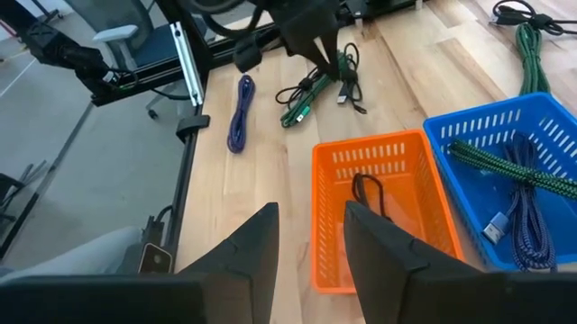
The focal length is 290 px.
What side-to-side motion aligns the claw with the orange basket at <391, 157>?
Approximately 0.102 m to the right.
Sideways distance, fingertips to the blue basket at <485, 125>?
About 0.192 m to the right.
Moving forward 0.4 m along where it's aimed, does the hand stay short of the blue basket at <485, 125>? Answer yes or no.
no
depth from camera for the orange basket at <391, 157>
Close to 0.310 m.
